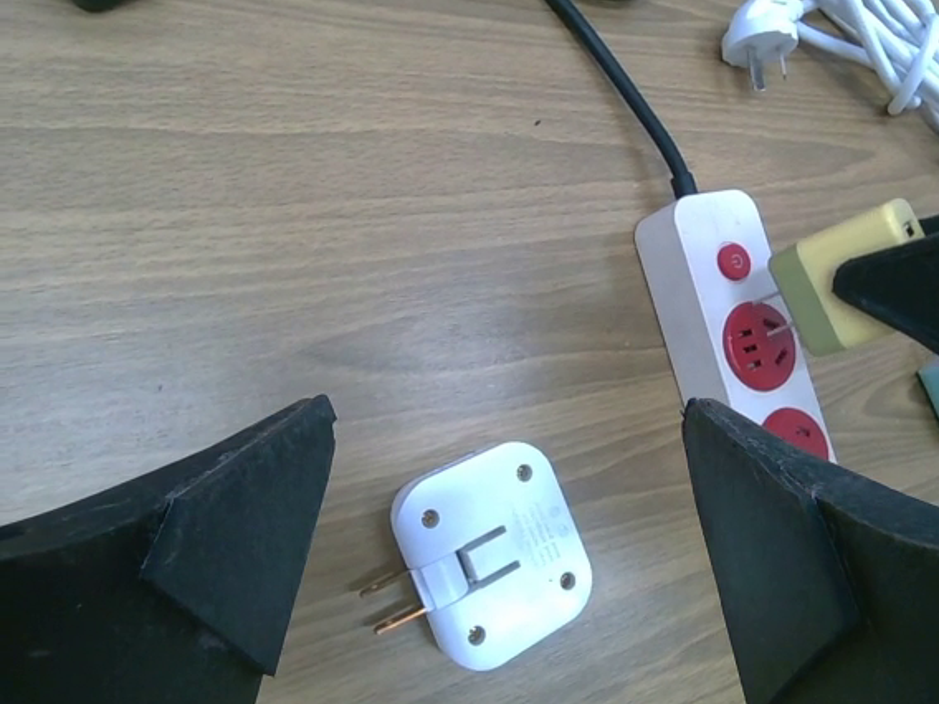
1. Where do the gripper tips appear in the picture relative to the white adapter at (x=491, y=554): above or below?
The gripper tips appear above the white adapter at (x=491, y=554) in the picture.
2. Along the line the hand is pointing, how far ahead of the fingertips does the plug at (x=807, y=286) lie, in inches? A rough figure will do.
Around 3 inches forward.
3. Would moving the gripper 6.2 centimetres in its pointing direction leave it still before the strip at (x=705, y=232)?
yep
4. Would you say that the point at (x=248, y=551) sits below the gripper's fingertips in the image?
Yep.
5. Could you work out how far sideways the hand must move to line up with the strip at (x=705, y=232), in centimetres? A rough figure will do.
8 centimetres right or so.
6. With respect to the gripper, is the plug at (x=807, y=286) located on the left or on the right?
Right!
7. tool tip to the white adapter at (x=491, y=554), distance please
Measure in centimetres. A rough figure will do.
approx 8 centimetres
